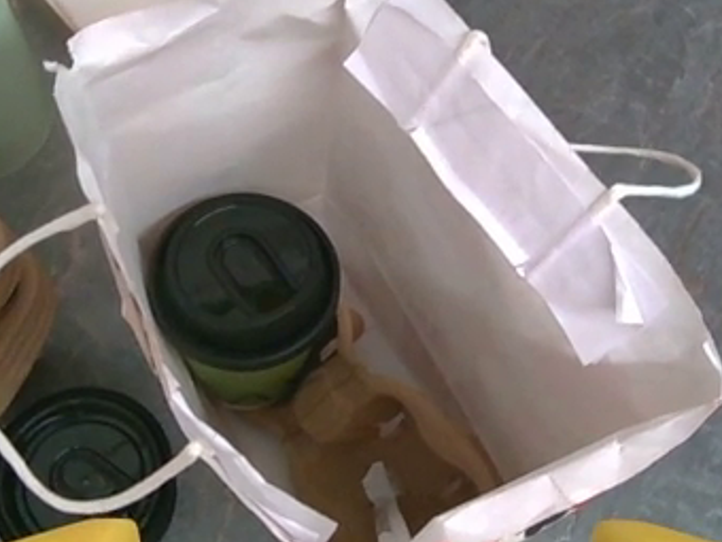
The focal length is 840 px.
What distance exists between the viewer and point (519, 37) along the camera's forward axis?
0.618 metres

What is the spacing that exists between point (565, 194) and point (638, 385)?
0.067 metres

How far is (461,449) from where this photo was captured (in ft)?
1.343

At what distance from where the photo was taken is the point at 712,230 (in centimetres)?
56.5

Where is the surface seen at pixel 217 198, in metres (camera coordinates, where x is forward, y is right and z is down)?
(0.394, -0.068, -0.034)

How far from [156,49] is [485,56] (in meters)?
0.116

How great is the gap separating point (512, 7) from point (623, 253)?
409 mm

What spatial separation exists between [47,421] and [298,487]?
0.137m

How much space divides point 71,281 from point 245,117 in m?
0.214

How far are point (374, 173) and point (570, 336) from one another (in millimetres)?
139

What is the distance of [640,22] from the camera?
0.632 m

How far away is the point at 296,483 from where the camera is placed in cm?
46.5

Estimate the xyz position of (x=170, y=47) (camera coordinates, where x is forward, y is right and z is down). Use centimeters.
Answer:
(29.8, -6.9, -8.0)

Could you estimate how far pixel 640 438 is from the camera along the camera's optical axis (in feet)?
0.802

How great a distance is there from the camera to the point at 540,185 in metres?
0.285

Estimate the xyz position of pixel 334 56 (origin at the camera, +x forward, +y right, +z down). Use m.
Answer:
(0.344, -0.011, -0.089)

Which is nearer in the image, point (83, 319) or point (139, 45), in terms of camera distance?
point (139, 45)

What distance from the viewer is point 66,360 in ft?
1.630

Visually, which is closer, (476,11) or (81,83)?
(81,83)

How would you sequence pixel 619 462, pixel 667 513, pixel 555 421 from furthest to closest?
pixel 667 513, pixel 555 421, pixel 619 462

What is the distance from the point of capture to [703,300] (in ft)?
1.781

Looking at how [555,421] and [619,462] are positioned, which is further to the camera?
[555,421]

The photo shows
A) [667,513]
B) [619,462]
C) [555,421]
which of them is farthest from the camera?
[667,513]
